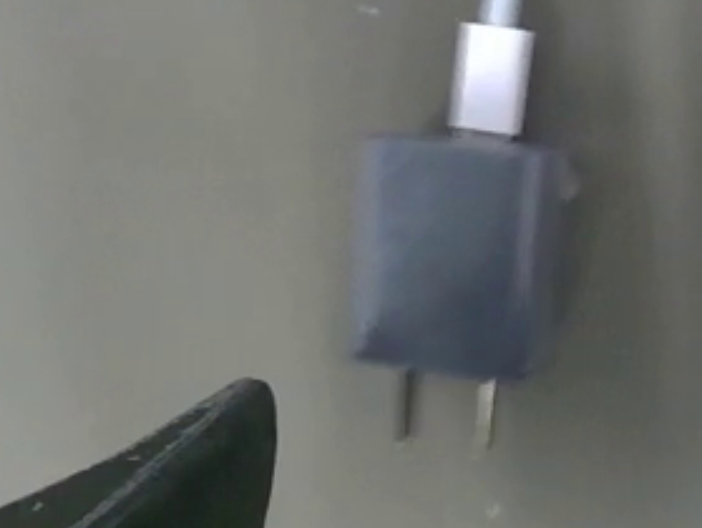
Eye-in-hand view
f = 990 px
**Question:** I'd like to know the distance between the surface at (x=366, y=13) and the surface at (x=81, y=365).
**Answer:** About 8.4 centimetres

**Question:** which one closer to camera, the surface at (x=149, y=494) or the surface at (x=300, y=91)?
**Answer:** The surface at (x=149, y=494)

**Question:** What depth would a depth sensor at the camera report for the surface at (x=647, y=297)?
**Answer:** About 15.2 centimetres

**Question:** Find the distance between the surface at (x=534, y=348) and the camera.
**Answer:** About 13.5 centimetres

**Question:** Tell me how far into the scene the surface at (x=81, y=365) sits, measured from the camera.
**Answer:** About 19.3 centimetres

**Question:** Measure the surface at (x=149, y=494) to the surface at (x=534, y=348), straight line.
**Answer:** About 5.7 centimetres

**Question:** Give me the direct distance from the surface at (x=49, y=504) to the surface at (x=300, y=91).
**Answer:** About 8.8 centimetres

